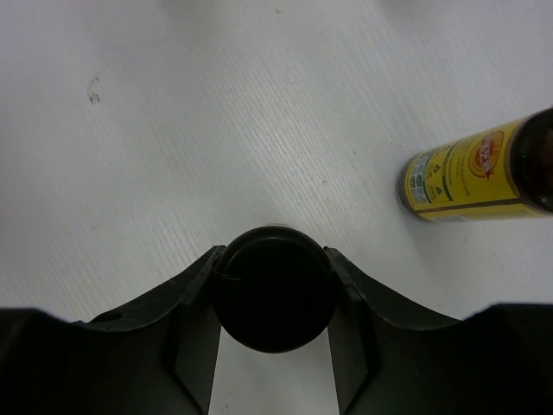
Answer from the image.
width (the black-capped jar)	41mm
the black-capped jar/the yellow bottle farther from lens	the yellow bottle
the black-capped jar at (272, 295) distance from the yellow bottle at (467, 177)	94mm
